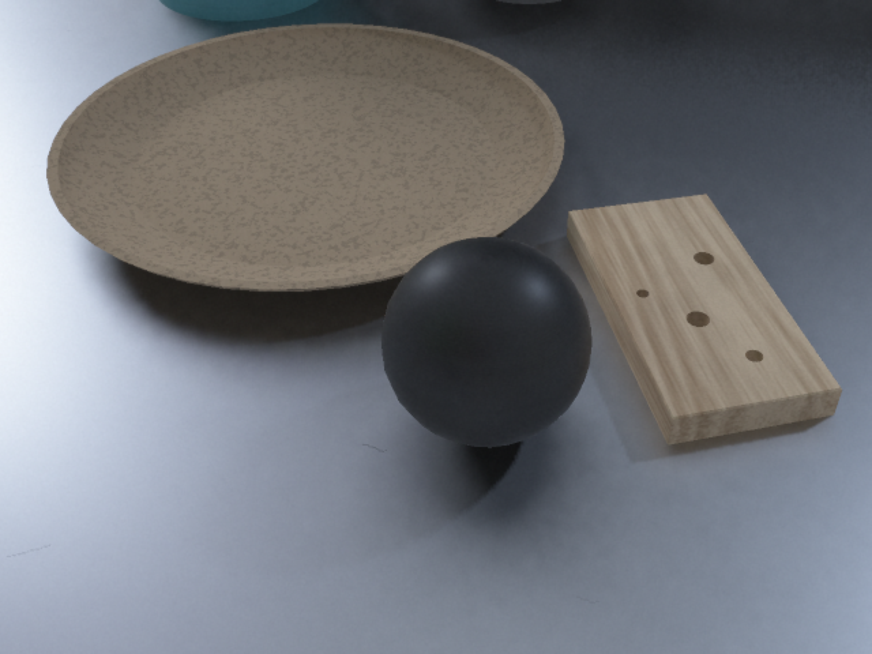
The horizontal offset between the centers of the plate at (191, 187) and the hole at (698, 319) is 7 inches.
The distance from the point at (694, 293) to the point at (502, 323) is 4 inches.
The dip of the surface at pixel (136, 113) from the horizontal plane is 22°.
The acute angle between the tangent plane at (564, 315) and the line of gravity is 40°.
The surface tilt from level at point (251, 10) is 83°.
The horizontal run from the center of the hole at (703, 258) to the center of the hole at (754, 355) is 2 inches.
